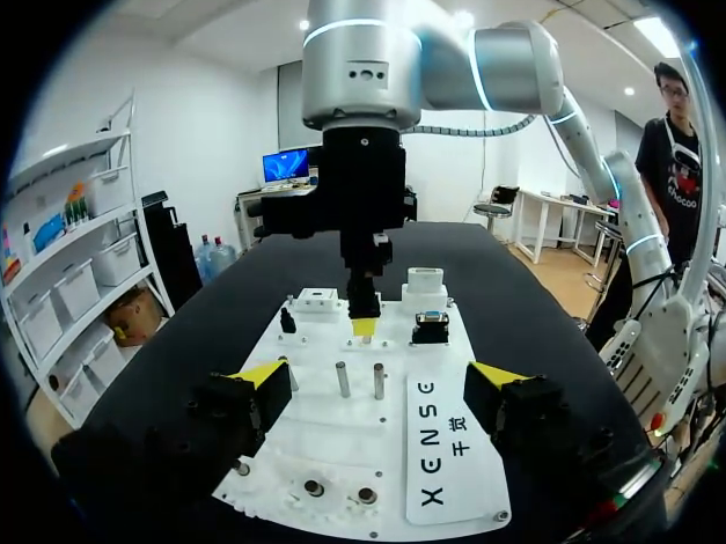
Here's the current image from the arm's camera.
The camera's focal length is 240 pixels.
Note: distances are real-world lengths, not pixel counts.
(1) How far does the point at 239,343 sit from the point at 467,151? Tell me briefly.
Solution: 322.8 cm
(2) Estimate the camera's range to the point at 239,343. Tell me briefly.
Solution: Depth: 28.0 cm.
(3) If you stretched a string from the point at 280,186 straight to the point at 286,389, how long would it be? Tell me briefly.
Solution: Best guess: 288.8 cm.
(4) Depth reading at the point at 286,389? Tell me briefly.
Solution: Estimated at 10.5 cm.
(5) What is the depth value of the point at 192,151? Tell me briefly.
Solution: Close to 166.1 cm.
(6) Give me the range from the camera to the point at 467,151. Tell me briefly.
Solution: 263.5 cm from the camera.
